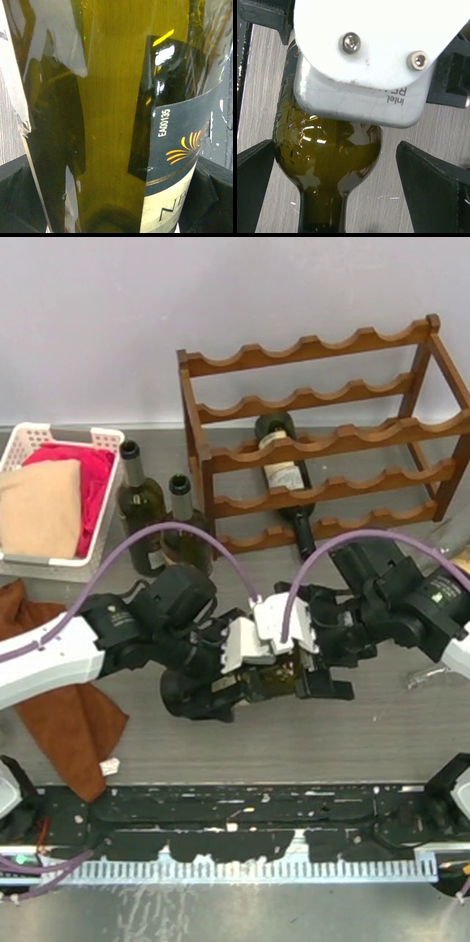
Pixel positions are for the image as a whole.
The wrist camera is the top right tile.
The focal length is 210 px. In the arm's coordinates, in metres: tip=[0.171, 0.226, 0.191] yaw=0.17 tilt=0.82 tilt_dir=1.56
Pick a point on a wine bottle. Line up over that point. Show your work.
Wine bottle: pixel (326, 151)
Spot straight below the gripper: (333, 144)
Error right in the picture ≈ -0.011 m
Error up in the picture ≈ 0.005 m (as if seen from straight overhead; perspective puts the point's pixel below the landing spot)
Picture right, in the arm's axes = (cos(yaw), sin(yaw)) = (cos(0.17), sin(0.17)) = (0.986, 0.169)
Picture up, in the arm's axes = (-sin(yaw), cos(yaw)) = (-0.169, 0.986)
Move = error right * picture right + error up * picture up = -0.011 * (0.986, 0.169) + 0.005 * (-0.169, 0.986) = (-0.012, 0.003) m
Target = tip + move = (0.171, 0.226) + (-0.012, 0.003) = (0.159, 0.229) m
Length of the move = sqrt((-0.012)^2 + 0.003^2) = 0.012 m
Already lined up (within 0.02 m)? 0.012 < 0.02, so yes
